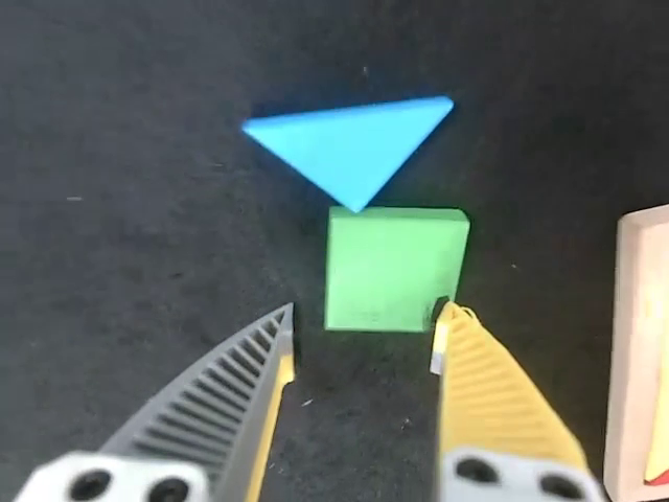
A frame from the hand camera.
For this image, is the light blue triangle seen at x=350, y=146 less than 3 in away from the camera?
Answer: no
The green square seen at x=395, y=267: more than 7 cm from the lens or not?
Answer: yes
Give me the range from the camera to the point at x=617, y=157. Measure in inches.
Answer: That's 4 in.
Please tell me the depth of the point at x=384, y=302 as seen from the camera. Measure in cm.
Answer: I'd estimate 13 cm.
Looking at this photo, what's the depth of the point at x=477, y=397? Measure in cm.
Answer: 9 cm from the camera.
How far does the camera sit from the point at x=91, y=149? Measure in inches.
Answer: 4 in or so.
